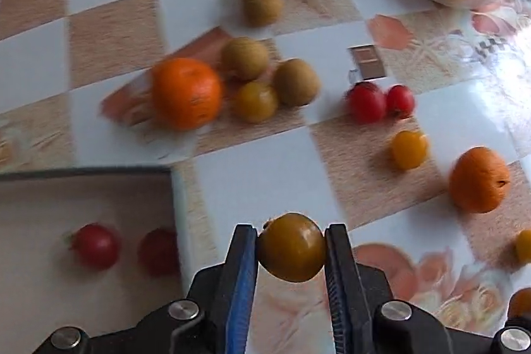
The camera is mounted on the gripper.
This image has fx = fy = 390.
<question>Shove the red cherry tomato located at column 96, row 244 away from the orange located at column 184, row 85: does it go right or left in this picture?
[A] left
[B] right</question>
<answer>A</answer>
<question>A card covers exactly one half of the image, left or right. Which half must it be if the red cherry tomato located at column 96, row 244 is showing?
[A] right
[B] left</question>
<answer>A</answer>
